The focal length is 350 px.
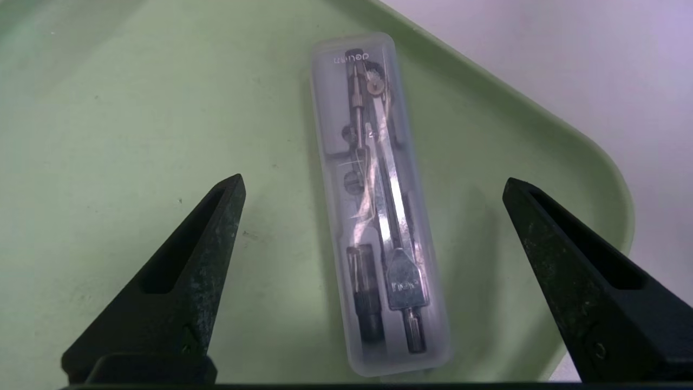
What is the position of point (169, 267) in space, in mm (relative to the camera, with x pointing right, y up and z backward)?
(-41, -16, -81)

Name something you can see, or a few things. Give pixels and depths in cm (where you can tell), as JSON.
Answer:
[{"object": "flat clear plastic case", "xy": [379, 206]}, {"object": "green tray", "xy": [108, 135], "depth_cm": 14.9}]

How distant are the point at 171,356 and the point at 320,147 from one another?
0.292 ft

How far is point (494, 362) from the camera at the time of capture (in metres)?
0.125

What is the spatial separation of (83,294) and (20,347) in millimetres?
29

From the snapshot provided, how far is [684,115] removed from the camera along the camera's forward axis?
14.2 cm

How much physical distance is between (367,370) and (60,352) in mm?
117

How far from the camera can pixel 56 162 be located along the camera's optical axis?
0.147 m

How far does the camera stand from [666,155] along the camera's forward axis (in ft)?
0.456

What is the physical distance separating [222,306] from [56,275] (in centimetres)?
6.9

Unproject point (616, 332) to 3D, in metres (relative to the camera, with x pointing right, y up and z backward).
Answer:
(0.056, -0.028, -0.071)

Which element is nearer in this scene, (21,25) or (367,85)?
(367,85)

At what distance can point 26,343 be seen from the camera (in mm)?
133

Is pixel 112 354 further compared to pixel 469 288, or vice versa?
pixel 469 288

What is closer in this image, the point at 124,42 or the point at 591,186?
the point at 591,186

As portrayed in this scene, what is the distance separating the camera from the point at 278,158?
0.472ft

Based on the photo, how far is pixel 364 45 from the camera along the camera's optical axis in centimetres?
13.8

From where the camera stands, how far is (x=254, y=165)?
0.143 meters
